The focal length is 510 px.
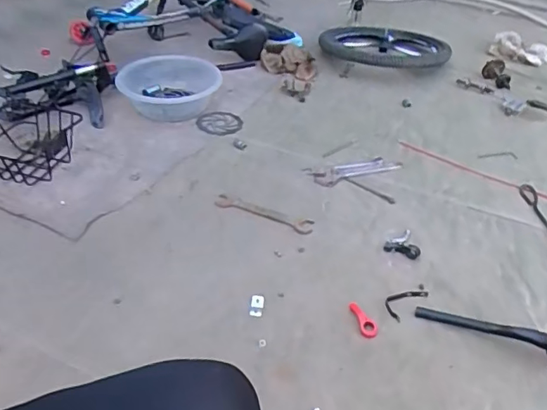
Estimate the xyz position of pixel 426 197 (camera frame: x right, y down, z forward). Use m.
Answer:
(0.408, -0.019, 1.358)

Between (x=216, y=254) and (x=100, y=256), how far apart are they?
264mm

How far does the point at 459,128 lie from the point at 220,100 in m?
0.795

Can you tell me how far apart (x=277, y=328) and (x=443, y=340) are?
0.331m

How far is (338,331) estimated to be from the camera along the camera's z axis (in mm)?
1025

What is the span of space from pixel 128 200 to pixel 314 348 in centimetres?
65.0

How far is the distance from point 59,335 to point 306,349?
484 millimetres

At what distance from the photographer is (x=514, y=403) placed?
92.4cm

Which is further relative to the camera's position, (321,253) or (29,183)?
(29,183)

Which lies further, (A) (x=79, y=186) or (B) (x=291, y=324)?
(A) (x=79, y=186)

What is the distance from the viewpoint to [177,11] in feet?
6.890

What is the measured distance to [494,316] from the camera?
106.6cm

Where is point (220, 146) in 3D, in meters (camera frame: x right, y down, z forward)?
(-0.159, -0.177, 1.531)

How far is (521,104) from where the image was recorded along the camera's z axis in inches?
68.87

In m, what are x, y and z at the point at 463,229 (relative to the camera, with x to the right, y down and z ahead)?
(0.475, 0.061, 1.275)

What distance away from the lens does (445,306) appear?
1091 mm

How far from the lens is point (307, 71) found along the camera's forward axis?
6.056ft

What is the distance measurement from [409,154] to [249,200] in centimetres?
51.1

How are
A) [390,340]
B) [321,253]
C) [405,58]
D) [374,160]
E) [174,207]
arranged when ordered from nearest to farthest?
[390,340]
[321,253]
[174,207]
[374,160]
[405,58]

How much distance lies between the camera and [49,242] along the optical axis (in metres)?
1.204

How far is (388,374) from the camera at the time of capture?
94.9 centimetres

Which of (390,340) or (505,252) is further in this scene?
(505,252)

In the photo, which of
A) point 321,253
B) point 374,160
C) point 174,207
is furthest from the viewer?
point 374,160
